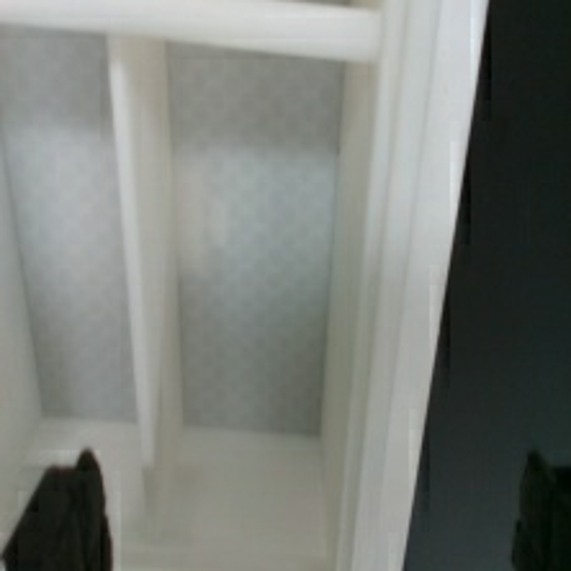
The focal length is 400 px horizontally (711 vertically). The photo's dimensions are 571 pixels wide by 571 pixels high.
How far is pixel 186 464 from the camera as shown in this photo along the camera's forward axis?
0.178 meters

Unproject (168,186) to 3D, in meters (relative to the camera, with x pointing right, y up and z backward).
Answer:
(-0.043, 0.021, -0.150)

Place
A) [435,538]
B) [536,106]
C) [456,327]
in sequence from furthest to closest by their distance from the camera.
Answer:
[435,538]
[456,327]
[536,106]

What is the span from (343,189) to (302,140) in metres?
0.019

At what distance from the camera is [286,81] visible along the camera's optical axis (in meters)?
0.143

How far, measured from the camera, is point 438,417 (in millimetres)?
183

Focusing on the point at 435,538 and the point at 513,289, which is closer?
the point at 513,289

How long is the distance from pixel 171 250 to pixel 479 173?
118mm

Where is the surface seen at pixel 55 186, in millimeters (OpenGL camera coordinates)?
(-87, 21, -154)

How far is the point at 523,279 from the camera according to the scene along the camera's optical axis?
0.537 ft

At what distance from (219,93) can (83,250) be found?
66 millimetres

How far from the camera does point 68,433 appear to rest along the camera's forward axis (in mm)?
183

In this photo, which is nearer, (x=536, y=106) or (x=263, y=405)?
(x=536, y=106)

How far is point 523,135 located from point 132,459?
173 mm

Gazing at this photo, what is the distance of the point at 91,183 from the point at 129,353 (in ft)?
0.143

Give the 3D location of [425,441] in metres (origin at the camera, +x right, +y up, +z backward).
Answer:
(0.064, -0.040, -0.186)

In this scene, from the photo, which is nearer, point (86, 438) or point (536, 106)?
point (536, 106)

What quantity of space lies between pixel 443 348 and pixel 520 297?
32 mm

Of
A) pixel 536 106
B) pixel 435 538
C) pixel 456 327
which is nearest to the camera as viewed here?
pixel 536 106

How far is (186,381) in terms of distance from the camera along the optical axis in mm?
178

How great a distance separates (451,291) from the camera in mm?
165

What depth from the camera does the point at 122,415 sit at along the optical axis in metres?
0.184

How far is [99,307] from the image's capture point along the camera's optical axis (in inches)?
6.64
